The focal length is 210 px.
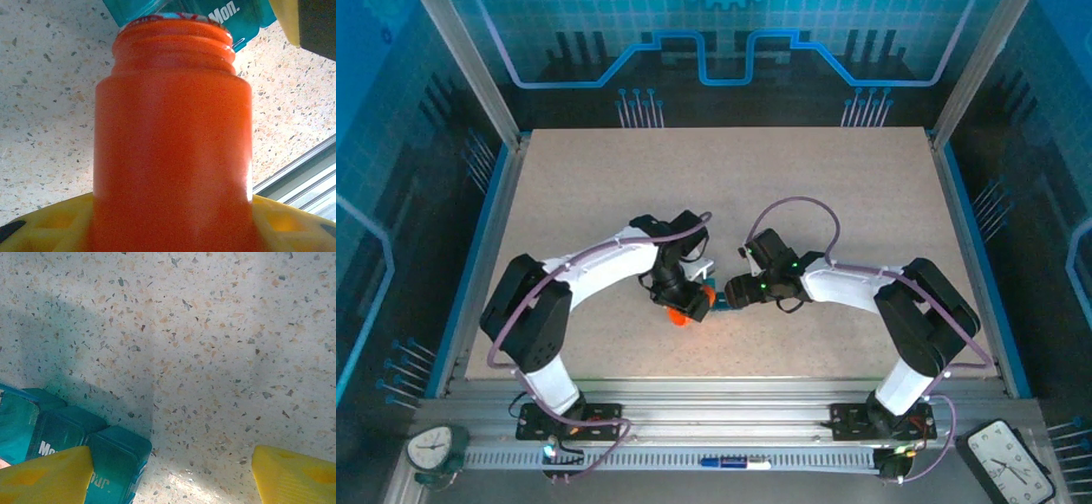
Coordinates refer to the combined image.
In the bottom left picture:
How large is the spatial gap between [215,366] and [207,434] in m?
0.034

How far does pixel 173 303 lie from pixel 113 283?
38 millimetres

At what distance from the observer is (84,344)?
12.2 centimetres

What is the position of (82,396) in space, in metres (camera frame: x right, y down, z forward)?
(-0.052, 0.010, 0.123)

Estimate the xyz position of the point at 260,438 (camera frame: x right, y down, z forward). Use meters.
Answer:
(0.044, 0.028, 0.098)

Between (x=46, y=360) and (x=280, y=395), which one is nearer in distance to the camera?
(x=280, y=395)

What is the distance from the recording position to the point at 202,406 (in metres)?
0.104

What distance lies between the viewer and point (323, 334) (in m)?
0.090

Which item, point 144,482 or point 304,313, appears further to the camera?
point 144,482

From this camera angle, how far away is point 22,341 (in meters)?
0.134

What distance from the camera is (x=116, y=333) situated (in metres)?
0.116

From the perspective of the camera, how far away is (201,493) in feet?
0.346

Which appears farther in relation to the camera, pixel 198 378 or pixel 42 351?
pixel 42 351

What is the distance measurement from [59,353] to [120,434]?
64mm

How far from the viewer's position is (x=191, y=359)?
106 mm

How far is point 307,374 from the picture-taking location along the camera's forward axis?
3.63 inches

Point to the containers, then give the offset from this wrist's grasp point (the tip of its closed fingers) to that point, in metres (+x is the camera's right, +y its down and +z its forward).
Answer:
(112, 454), offset (-0.028, 0.001, 0.003)
